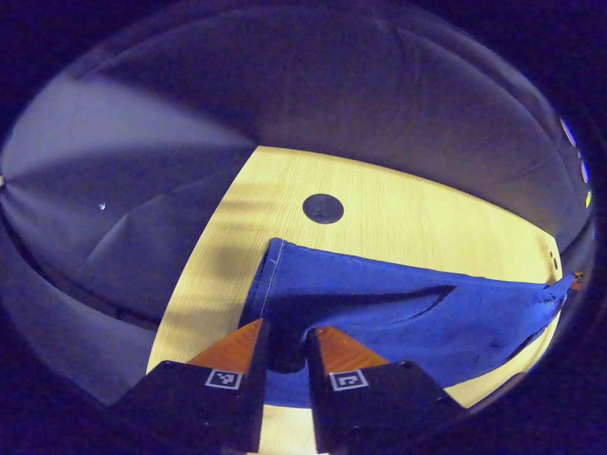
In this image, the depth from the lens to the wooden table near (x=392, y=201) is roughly 316 mm.
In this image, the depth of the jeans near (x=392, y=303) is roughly 207 mm.
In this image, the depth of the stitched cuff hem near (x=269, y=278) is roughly 216 mm.
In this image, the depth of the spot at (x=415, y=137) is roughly 245 mm.
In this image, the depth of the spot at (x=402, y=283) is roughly 225 mm.
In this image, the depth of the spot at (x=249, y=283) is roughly 215 mm.
